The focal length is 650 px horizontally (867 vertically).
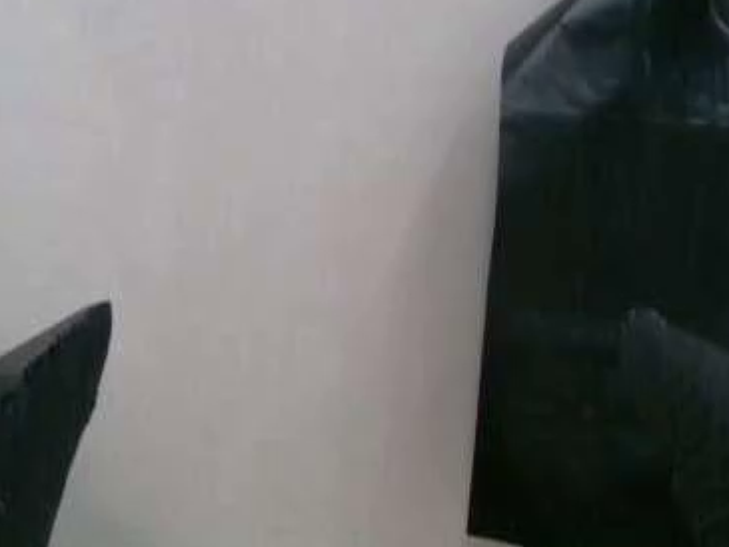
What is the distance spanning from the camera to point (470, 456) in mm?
519

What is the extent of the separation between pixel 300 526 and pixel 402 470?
3.63 inches

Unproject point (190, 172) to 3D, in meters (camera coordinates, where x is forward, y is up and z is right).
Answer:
(0.492, 0.057, -0.133)

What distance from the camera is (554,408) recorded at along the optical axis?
0.46 metres

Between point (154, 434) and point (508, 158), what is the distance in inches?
12.59

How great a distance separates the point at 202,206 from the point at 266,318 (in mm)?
82

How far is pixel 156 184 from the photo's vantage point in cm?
49.3

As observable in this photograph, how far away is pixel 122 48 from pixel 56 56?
0.05 metres

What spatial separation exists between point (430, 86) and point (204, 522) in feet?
1.05

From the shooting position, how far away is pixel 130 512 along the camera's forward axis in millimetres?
527

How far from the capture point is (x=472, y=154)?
49.0 centimetres

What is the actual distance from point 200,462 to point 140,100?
22.1cm

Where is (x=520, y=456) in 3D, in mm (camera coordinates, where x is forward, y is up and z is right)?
(464, -98, 111)

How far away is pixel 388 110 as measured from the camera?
48.6 cm

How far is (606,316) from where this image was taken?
45.2 cm

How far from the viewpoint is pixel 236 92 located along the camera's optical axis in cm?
48.4

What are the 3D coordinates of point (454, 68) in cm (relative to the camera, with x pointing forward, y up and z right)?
(48.2, 11.0, 6.5)

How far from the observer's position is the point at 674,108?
1.421 ft
